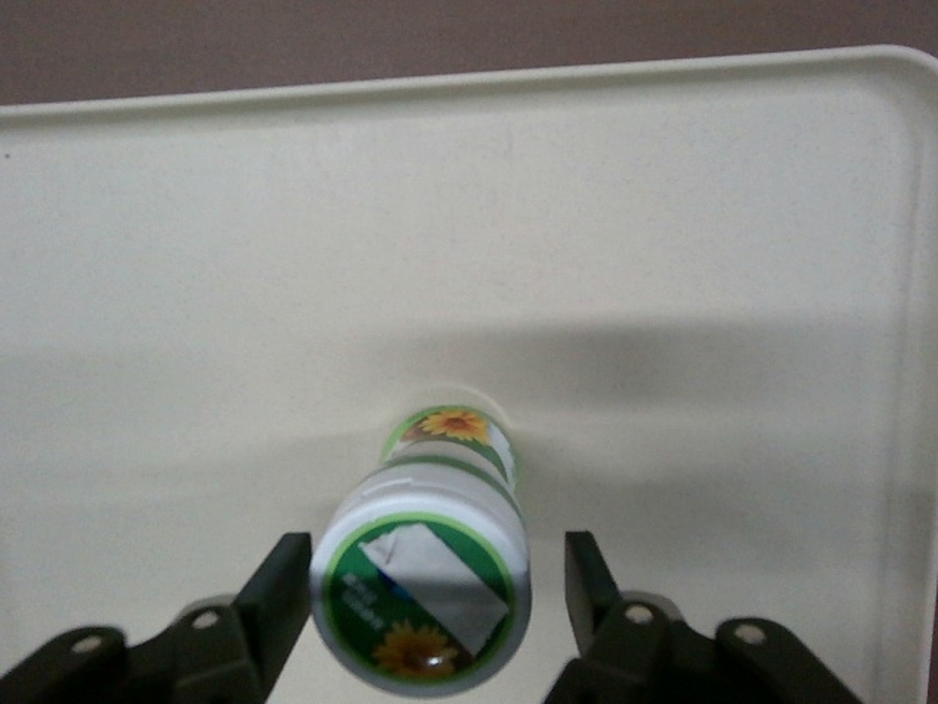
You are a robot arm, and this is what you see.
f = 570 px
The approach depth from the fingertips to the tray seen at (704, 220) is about 5.6 centimeters.
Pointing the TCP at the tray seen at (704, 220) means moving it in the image up.
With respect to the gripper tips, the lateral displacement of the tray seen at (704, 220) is 9.0 centimeters to the right.
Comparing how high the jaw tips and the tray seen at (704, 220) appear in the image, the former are lower.
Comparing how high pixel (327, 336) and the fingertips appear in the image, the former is higher.
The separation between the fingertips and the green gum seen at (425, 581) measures 3.2 centimeters.
